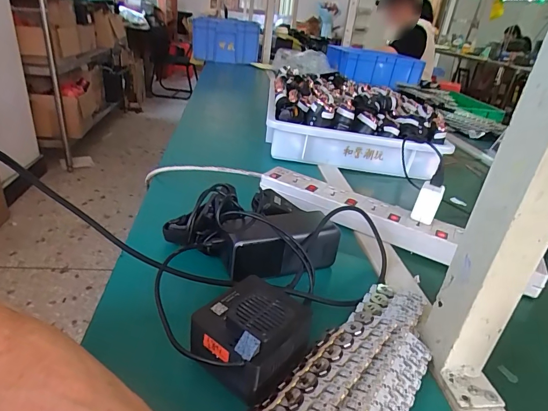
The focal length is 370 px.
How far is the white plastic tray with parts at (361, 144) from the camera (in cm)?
80.7
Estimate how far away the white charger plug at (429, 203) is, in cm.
49.7
